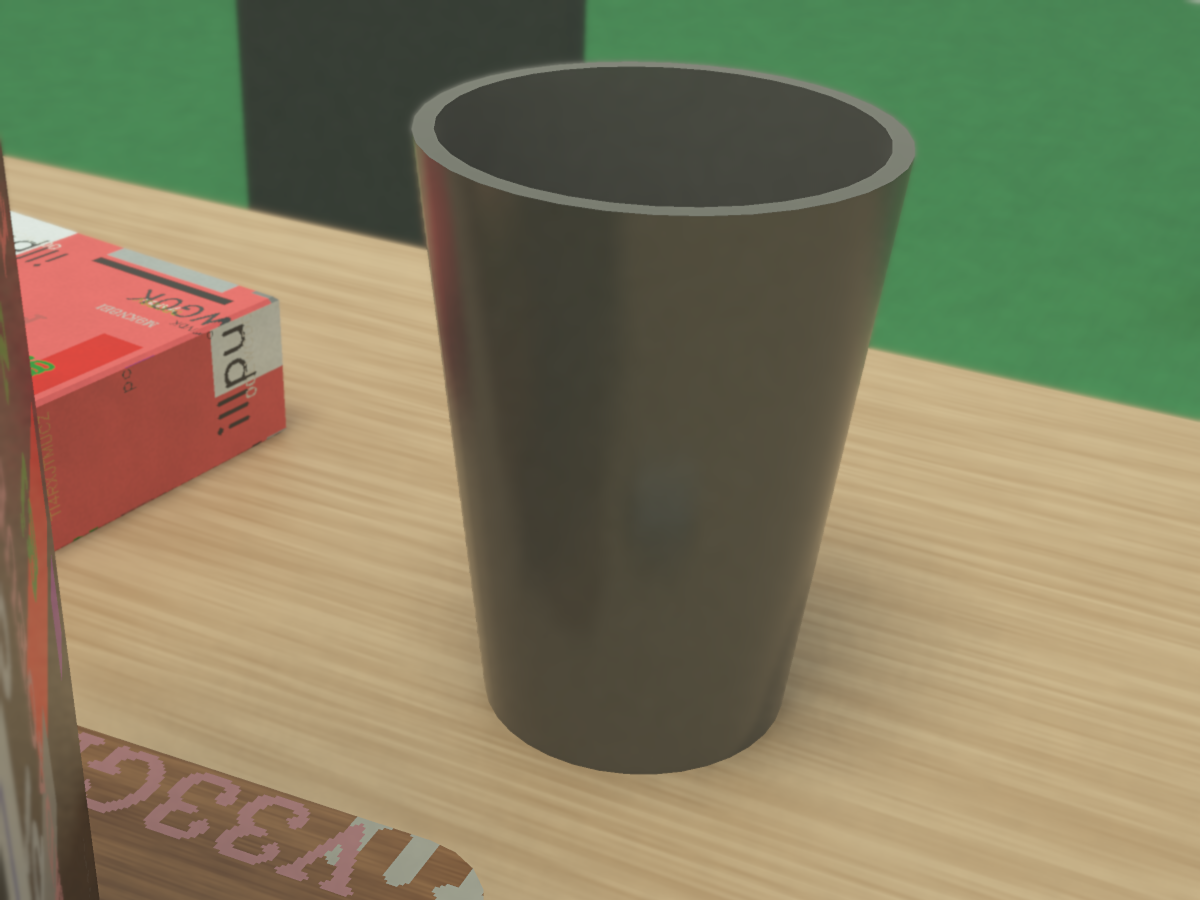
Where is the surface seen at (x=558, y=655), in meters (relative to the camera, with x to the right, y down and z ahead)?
(-0.006, 0.029, 0.248)

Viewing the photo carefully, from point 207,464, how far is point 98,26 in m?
3.643

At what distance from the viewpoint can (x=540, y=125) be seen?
260 millimetres

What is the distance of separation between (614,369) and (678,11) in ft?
12.890

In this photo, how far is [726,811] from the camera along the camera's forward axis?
25.0cm

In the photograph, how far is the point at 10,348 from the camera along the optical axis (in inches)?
6.39

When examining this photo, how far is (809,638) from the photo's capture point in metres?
0.290

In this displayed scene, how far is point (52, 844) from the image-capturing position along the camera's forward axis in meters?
0.153

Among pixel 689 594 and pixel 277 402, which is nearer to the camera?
pixel 689 594

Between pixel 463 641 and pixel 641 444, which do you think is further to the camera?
pixel 463 641

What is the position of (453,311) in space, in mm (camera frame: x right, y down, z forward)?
(-19, -18, 231)

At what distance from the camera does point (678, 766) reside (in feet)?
0.842

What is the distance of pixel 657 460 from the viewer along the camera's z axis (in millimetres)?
225

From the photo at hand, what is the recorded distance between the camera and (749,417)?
22.4 cm

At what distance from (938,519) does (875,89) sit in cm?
329.0

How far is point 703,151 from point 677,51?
353.0 cm

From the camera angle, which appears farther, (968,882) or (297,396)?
(297,396)

